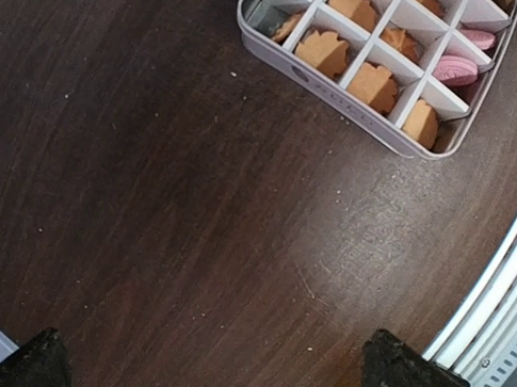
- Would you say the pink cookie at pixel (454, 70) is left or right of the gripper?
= right
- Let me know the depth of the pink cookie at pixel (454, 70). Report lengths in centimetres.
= 21.6
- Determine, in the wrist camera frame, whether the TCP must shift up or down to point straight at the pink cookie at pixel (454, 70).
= up
